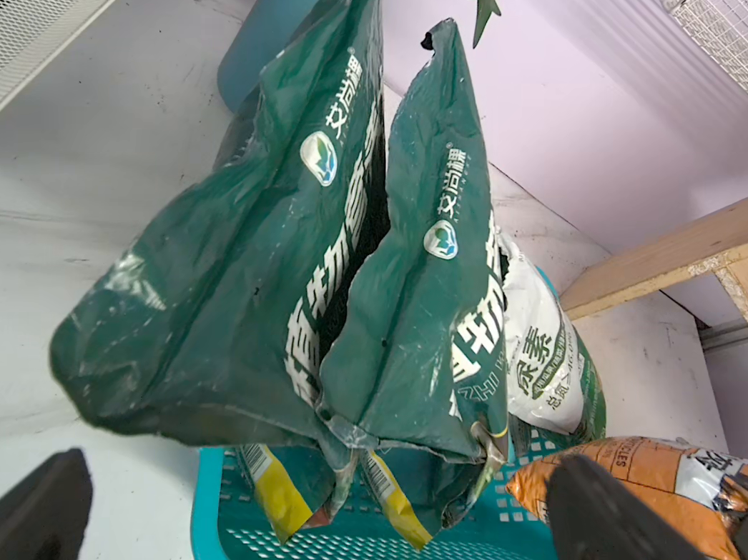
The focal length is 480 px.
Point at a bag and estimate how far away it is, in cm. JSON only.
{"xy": [412, 373], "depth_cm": 20.6}
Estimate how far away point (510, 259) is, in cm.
33.6
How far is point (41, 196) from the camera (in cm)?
37.2
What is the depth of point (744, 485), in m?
0.25
